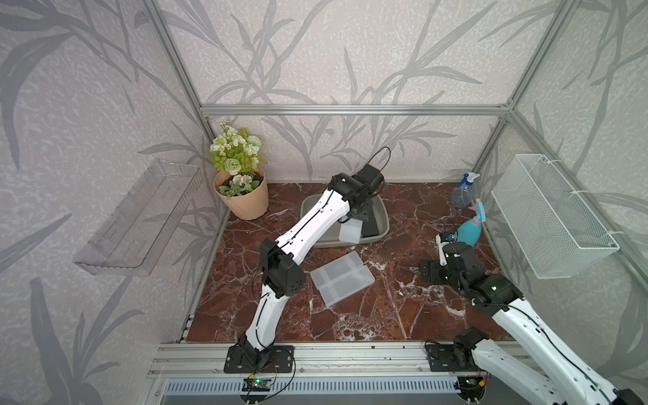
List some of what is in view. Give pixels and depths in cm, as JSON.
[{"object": "right circuit board with wires", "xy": [471, 387], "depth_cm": 73.1}, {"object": "clear blue-capped spray bottle", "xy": [461, 196], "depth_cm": 116.4}, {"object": "green left circuit board", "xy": [249, 384], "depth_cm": 71.9}, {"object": "aluminium front rail", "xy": [313, 361], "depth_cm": 75.7}, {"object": "aluminium cage frame", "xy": [166, 359], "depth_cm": 76.3}, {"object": "terracotta flower pot", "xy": [253, 203], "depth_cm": 95.9}]
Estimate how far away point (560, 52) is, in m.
0.762
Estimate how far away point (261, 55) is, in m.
0.836
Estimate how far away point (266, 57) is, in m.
0.838
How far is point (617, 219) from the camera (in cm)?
61.4
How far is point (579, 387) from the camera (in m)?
0.404
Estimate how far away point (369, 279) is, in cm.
89.5
